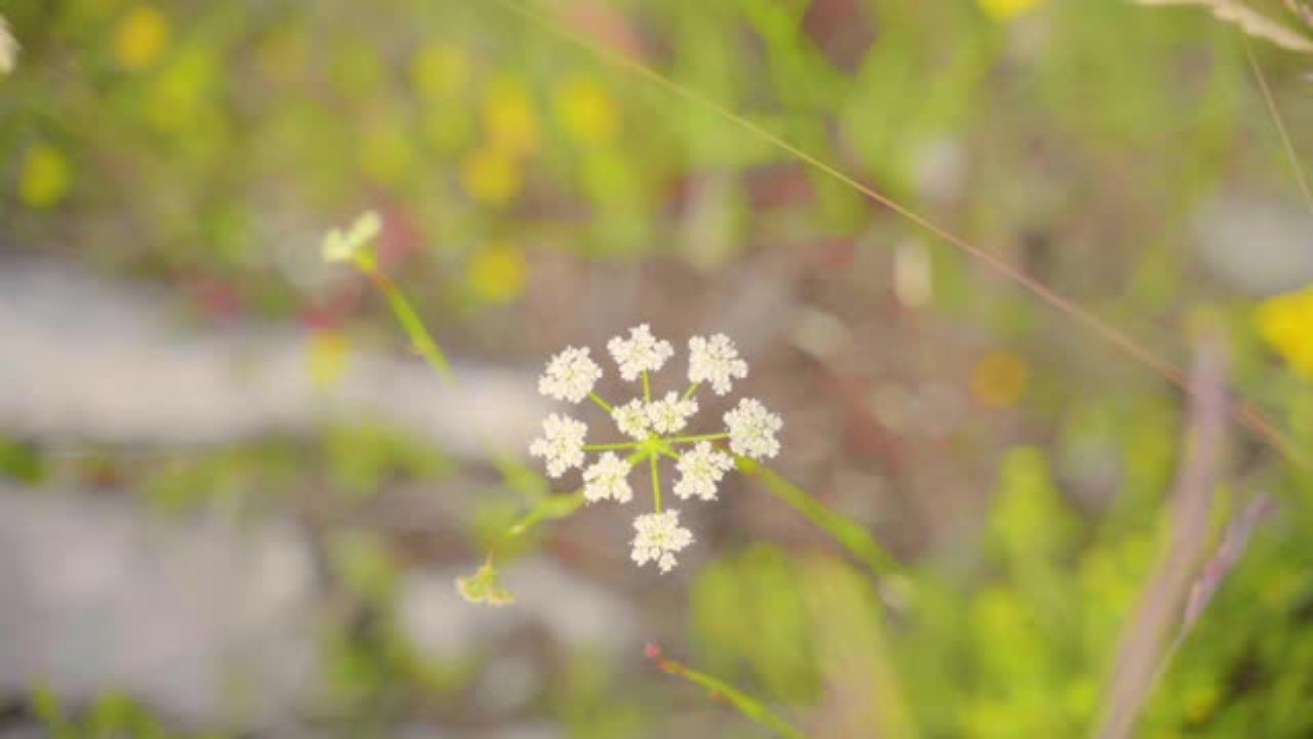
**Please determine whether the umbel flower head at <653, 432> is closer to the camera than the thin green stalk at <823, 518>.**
Yes

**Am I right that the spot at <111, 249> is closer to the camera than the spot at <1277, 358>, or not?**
No

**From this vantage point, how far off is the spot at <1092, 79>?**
Depth: 324 mm.

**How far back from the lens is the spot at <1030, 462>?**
Estimated at 327 mm.

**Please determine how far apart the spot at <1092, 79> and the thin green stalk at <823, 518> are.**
Somewhere around 105 mm.

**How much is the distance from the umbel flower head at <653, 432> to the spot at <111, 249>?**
Best guess: 165 mm.

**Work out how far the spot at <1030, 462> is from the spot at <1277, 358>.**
About 52 mm apart.

